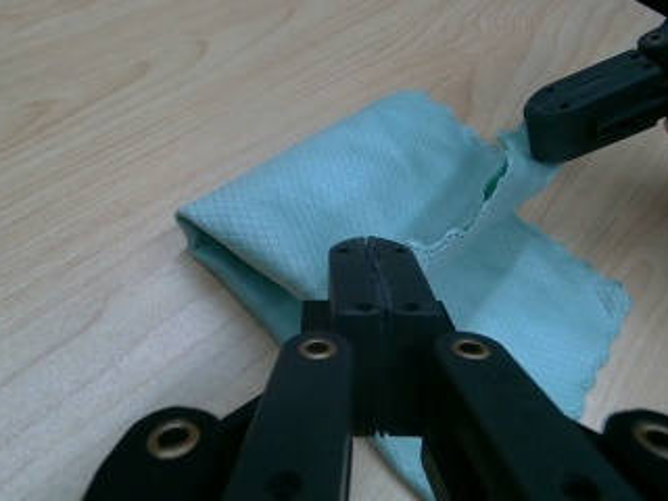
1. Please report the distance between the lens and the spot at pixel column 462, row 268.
Estimated at 7.0 inches.
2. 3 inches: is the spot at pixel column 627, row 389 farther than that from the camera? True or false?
true
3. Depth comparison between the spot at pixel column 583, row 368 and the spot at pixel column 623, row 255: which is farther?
The spot at pixel column 623, row 255 is deeper.
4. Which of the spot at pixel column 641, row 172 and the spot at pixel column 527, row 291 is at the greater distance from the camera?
The spot at pixel column 641, row 172 is further.
